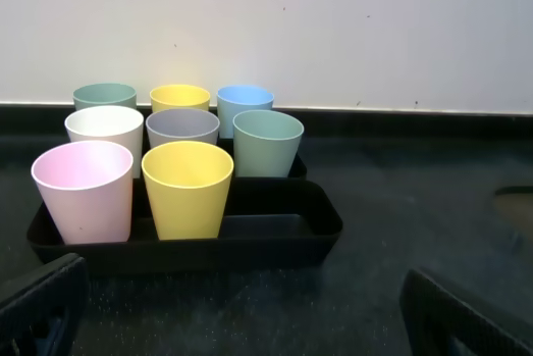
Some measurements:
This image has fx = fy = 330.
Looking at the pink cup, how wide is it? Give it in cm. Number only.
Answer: 7.0
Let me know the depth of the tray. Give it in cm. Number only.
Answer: 28.8
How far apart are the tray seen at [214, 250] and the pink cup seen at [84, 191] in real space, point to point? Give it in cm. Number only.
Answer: 11.7
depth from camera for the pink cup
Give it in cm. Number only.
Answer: 24.7
